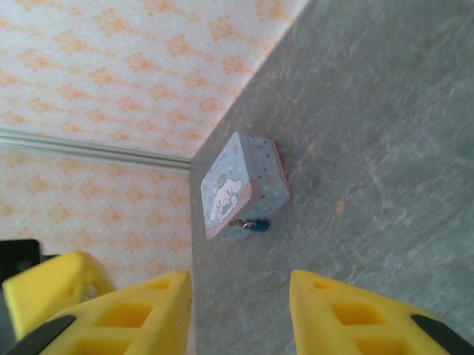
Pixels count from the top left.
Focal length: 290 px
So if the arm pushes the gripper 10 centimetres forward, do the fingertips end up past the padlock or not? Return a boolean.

False

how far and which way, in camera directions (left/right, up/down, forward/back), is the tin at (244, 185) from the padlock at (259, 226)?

Left 2.6 centimetres, up 7.2 centimetres and back 5.6 centimetres.

